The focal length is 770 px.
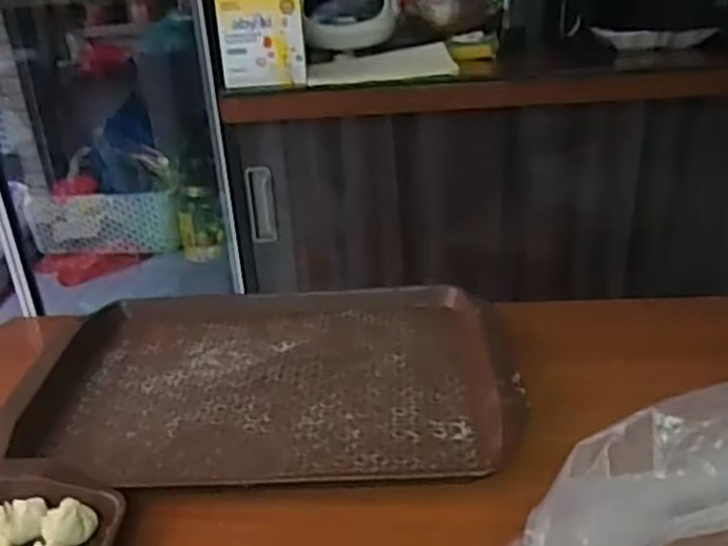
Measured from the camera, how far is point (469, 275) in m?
1.50

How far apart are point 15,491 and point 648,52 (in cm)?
130.0

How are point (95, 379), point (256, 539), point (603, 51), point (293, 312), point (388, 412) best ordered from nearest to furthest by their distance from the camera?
point (256, 539) → point (388, 412) → point (95, 379) → point (293, 312) → point (603, 51)

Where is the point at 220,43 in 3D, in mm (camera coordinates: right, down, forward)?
(-250, -396, 1355)

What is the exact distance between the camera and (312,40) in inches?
59.30

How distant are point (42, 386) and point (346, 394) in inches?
10.41

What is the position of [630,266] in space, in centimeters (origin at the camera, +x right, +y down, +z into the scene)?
(51.8, -1.1, 151.4)

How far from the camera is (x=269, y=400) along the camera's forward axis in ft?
2.12

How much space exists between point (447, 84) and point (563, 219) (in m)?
0.33

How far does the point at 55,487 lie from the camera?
52.1 centimetres

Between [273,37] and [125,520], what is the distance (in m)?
1.02

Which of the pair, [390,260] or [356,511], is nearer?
[356,511]

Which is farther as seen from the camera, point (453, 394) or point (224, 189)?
point (224, 189)

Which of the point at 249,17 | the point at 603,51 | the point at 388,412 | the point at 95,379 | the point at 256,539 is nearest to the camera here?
the point at 256,539

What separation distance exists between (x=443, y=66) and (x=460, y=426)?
3.154 feet

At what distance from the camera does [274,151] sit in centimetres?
141.9

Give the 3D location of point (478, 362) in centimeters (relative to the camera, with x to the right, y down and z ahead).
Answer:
(9.8, 7.7, 65.8)

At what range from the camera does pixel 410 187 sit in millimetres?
1447

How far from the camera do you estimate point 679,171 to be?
1461 millimetres

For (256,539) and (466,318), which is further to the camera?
(466,318)

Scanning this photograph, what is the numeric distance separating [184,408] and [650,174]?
3.665ft

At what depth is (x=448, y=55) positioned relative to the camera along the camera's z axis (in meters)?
1.45

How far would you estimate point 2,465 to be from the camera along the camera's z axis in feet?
1.85
